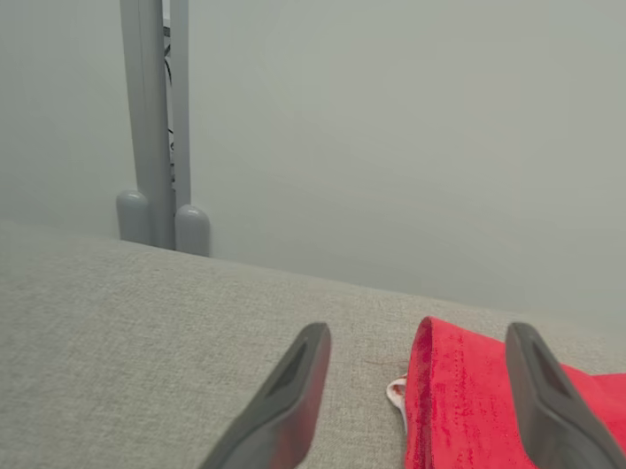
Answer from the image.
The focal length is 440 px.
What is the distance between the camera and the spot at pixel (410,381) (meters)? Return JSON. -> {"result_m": 0.179}
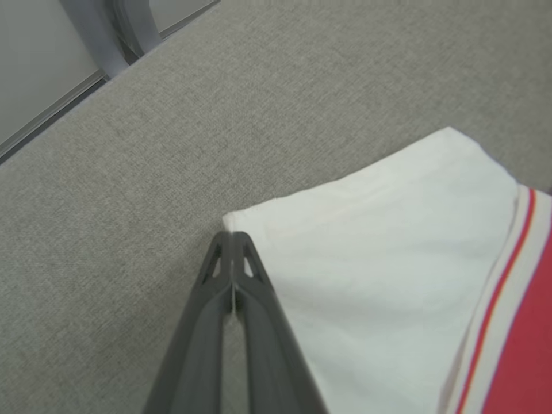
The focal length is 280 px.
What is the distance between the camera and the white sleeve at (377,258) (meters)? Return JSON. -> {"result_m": 0.137}
